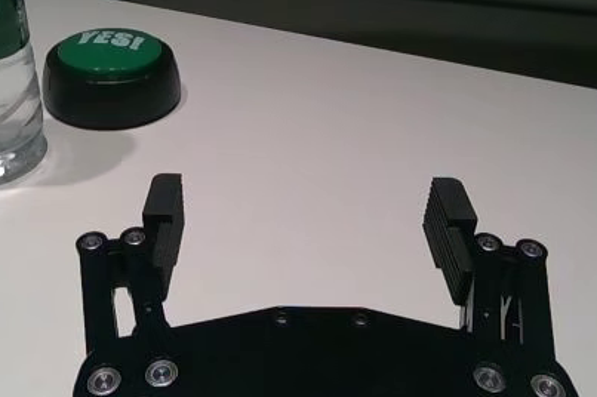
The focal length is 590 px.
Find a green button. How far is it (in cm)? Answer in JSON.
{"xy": [113, 54], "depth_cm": 34.3}
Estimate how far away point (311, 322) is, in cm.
10.9
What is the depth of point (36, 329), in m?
0.22
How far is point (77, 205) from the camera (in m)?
0.28
